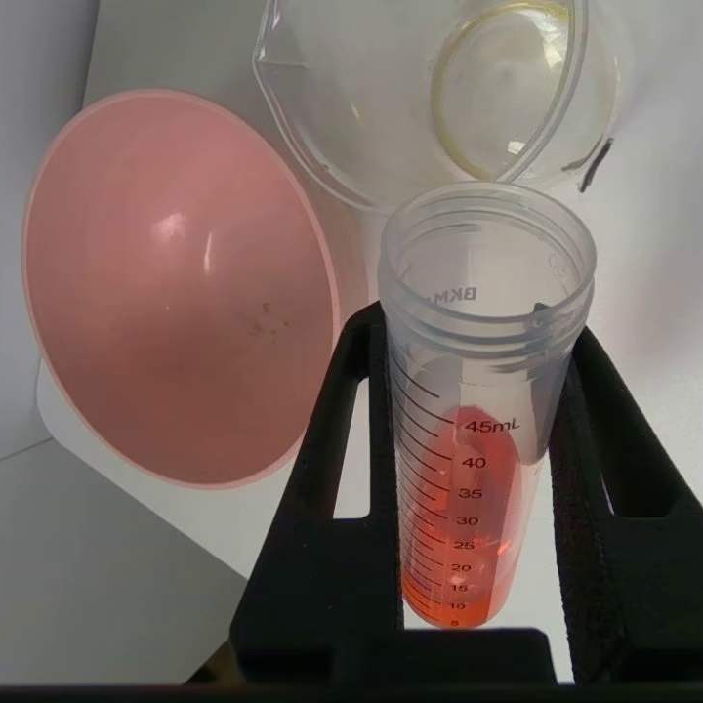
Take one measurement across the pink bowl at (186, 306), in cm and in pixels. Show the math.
Real size ≈ 14.7 cm
Opposite edges: (100, 102), (262, 476)
Size in the image = sqrt((262 - 100)^2 + (476 - 102)^2) = 408 px
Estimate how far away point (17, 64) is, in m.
0.284
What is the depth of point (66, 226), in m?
0.262
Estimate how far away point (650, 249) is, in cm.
23.8
